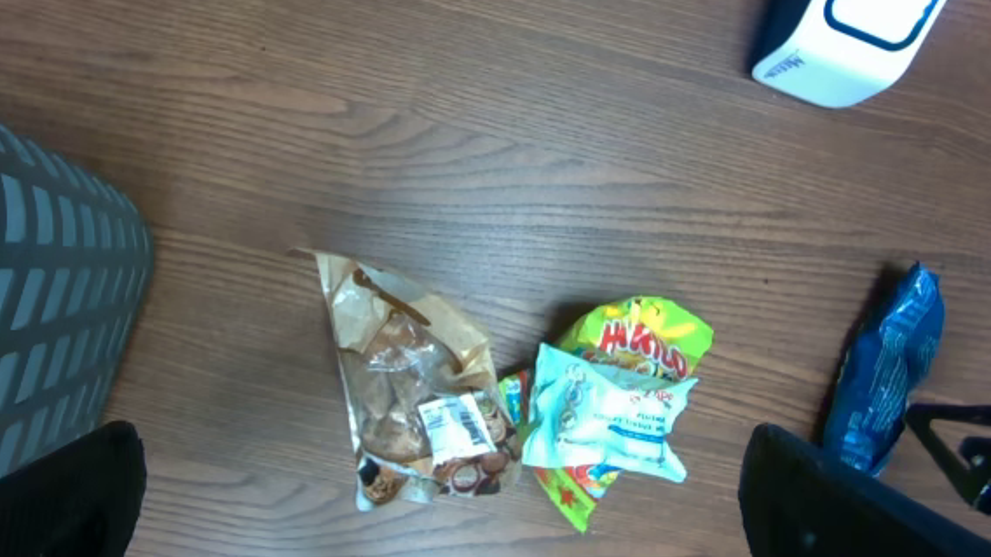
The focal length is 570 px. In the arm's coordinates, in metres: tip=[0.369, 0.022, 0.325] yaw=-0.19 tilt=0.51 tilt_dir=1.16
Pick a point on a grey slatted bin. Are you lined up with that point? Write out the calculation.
Grey slatted bin: at (16, 252)
Going straight down, the gripper lands at: (381, 321)
Offset right in the picture ≈ -0.137 m
Offset up in the picture ≈ 0.038 m
Picture right, in the arm's axes = (cos(yaw), sin(yaw)) = (cos(-0.19), sin(-0.19)) = (0.982, -0.189)
Picture up, in the arm's axes = (-sin(yaw), cos(yaw)) = (0.189, 0.982)
Move = offset right × picture right + offset up × picture up = -0.137 × (0.982, -0.189) + 0.038 × (0.189, 0.982) = (-0.127, 0.063) m
New position = tip + move = (0.369, 0.022) + (-0.127, 0.063) = (0.242, 0.085) m
Distance to move = √((-0.127)² + 0.063²) = 0.142 m
Lined up (within 0.02 m)? 0.142 ≥ 0.02, so no
